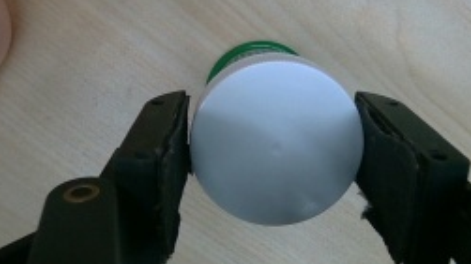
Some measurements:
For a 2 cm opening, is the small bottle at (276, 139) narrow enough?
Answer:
nope
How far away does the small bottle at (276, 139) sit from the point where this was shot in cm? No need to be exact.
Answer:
roughly 8 cm
